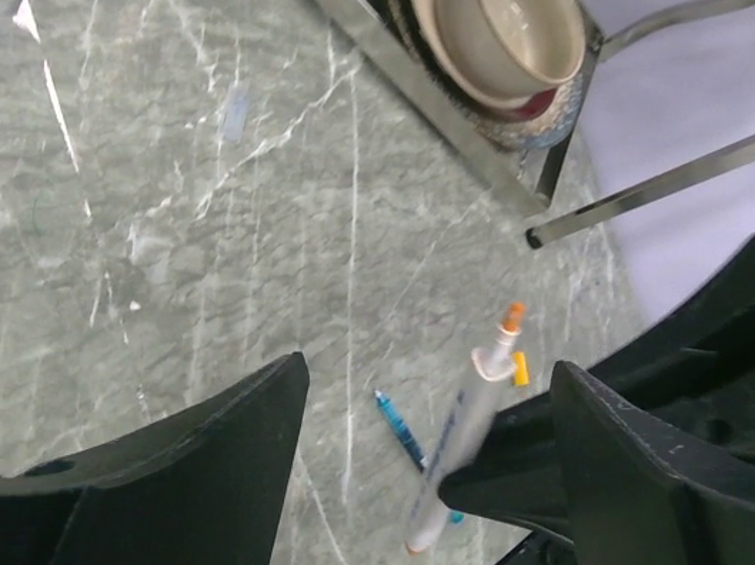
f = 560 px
Is the blue-teal pen seen at [384, 401] positioned to the left or right of the gripper in this frame? -> Left.
The blue-teal pen seen at [384, 401]: still ahead of the fingertips after they advance 8.8 centimeters in the direction they face? -> Yes.
